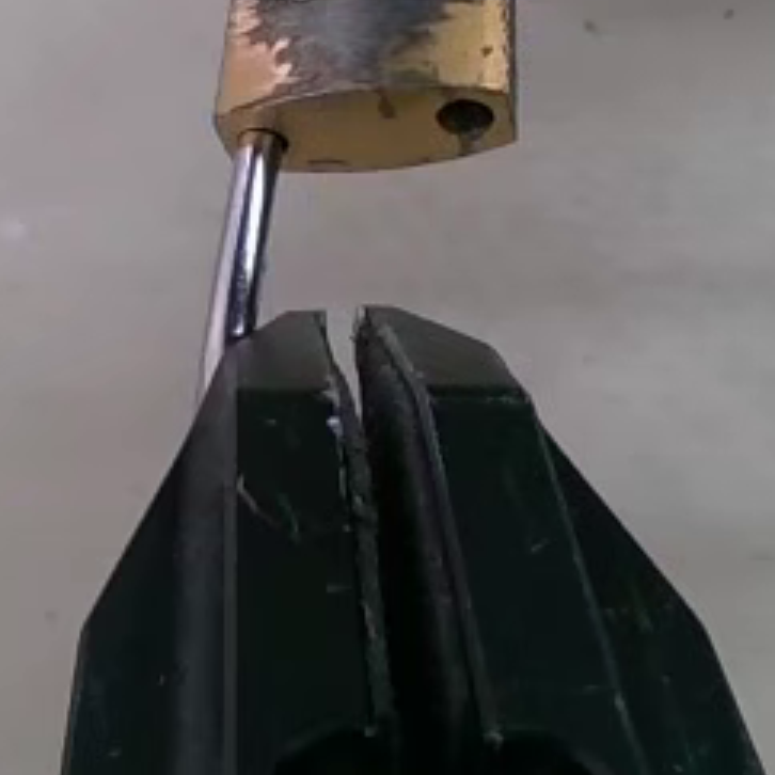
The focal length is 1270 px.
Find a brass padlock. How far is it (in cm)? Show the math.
Position in the image: (376, 59)
Edge pixels: (228, 24), (513, 24)
Span in the image = 513 - 228 = 285 px
True span ≈ 2.4 cm
Depth = focal length · true span / span in the image = 1270 · 2.4 / 285 = 10.7 cm
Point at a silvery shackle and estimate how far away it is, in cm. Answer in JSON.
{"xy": [232, 251], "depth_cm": 10.8}
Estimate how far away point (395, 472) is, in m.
0.07
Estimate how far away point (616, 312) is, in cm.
20.9
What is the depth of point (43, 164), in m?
0.23
